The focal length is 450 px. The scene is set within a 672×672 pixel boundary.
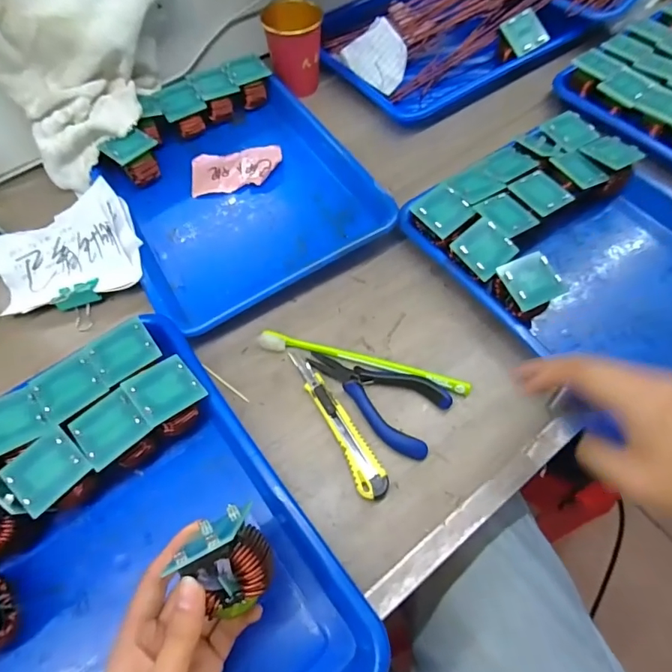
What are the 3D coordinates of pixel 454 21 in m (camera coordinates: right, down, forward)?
(0.162, -0.430, 0.608)

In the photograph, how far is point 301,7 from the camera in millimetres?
531

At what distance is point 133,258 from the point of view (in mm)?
427

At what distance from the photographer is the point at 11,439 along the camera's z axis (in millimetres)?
326

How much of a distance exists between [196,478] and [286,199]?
301mm

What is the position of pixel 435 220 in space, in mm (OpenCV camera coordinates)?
(93, -108, 416)

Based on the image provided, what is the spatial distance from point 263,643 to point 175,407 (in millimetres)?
174

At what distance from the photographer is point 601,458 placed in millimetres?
255

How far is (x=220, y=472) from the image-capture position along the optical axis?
1.162 feet

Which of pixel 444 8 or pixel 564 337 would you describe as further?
pixel 444 8

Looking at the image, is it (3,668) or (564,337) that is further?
(564,337)

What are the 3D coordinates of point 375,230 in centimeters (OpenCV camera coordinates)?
(3.9, -10.4, 43.8)

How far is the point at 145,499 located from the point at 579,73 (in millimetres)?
669

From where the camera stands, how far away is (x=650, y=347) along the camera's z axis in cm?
39.8

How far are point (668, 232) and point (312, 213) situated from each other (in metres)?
0.366

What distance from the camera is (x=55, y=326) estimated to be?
17.34 inches

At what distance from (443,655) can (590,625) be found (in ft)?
0.431

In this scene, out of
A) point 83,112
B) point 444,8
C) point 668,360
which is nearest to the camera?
point 668,360

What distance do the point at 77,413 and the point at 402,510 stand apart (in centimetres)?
25.7

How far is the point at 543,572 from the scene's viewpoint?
1.308 feet

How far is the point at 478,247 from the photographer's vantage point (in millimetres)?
395

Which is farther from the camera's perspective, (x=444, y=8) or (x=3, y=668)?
(x=444, y=8)

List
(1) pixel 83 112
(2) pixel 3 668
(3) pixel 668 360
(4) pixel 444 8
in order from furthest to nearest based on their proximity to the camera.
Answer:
(4) pixel 444 8 > (1) pixel 83 112 > (3) pixel 668 360 > (2) pixel 3 668
